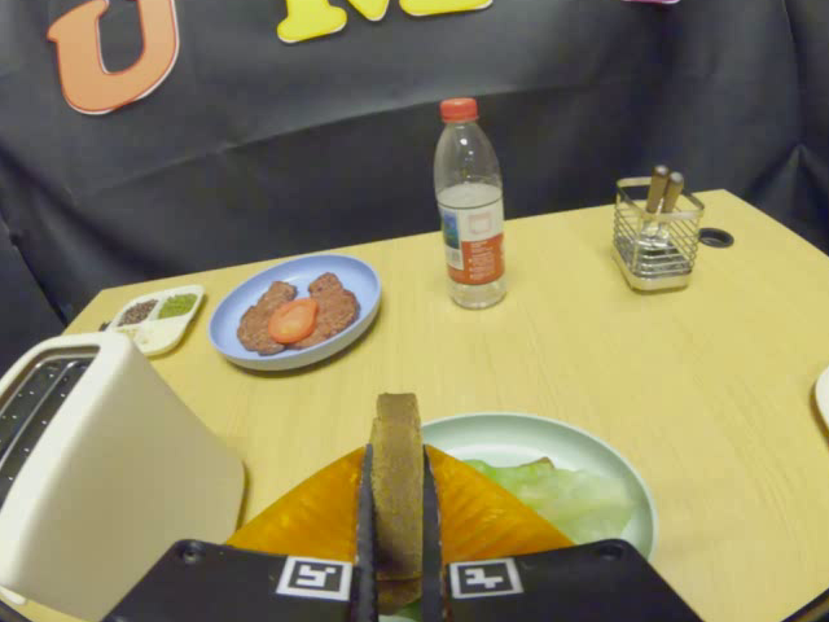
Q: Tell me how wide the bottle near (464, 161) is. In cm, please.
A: 5.8
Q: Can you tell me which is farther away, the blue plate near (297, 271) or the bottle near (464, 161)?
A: blue plate
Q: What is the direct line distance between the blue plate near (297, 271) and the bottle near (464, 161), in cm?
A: 30.1
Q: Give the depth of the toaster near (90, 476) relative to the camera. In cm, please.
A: 12.5
